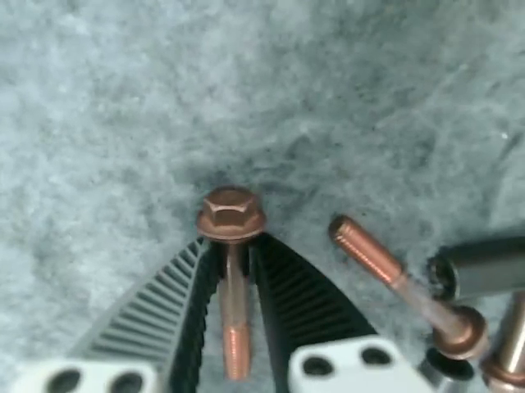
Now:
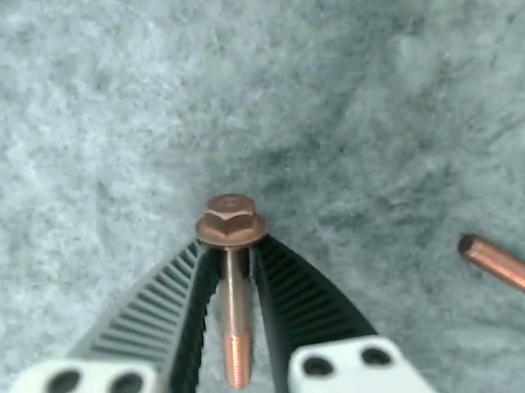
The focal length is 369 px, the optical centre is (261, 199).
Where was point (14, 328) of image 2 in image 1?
out of view
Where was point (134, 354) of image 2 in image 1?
on the gripper
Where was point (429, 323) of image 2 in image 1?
hidden
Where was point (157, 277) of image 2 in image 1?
on the gripper
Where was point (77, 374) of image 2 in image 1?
on the gripper
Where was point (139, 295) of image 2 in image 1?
on the gripper
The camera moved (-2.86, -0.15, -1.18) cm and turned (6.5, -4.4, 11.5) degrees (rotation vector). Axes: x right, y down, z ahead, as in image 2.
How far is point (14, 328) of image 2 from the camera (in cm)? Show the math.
In image 1: out of view, so can't triangulate
Depth: about 13.8 cm
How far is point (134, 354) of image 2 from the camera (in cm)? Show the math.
In image 1: it moves with the camera, so can't triangulate
Depth: about 7.9 cm
